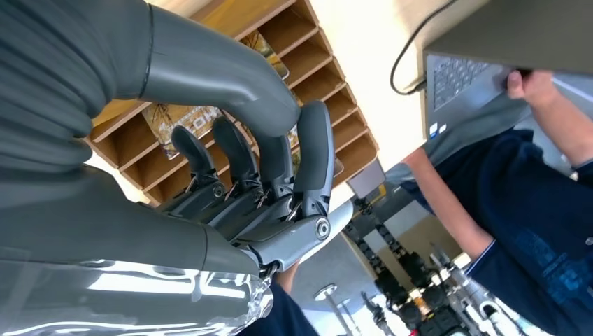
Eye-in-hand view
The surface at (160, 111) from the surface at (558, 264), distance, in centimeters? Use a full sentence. From the surface at (160, 111) to the surface at (558, 264) it is 94.5 centimeters.
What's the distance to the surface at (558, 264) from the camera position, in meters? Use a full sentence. The distance from the camera to the surface at (558, 264) is 0.735 meters.
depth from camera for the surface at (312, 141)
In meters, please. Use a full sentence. From the lens, the surface at (312, 141) is about 0.142 meters away.
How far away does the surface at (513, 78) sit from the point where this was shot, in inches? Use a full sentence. In this image, the depth of the surface at (513, 78) is roughly 20.2 inches.
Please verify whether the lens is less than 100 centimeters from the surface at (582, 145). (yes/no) Yes.
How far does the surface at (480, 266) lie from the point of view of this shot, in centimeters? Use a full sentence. From the lens, the surface at (480, 266) is about 82.8 centimeters away.
